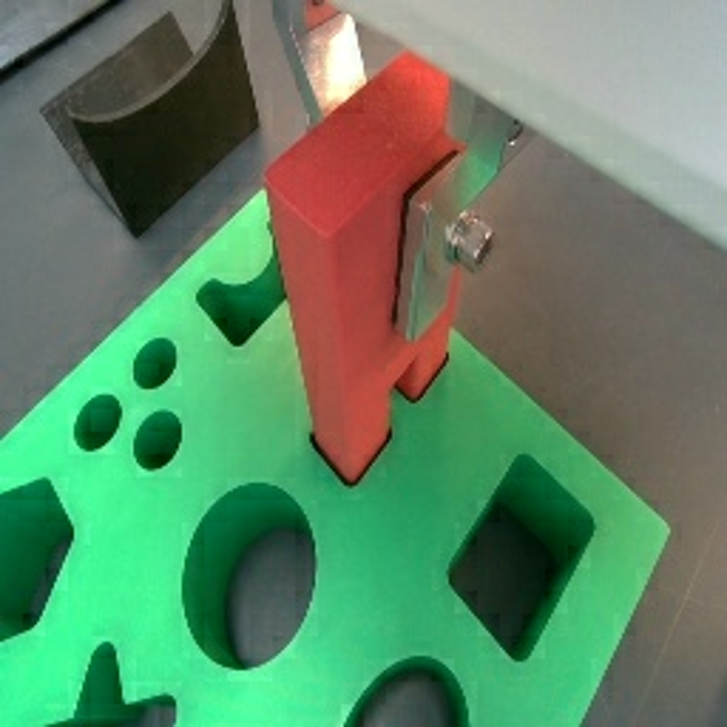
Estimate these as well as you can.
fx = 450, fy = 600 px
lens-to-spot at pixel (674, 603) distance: 0.198 m
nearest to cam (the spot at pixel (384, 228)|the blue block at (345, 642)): Not in frame
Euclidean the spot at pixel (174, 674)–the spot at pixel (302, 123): 0.298 m
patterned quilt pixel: No patterned quilt in this image
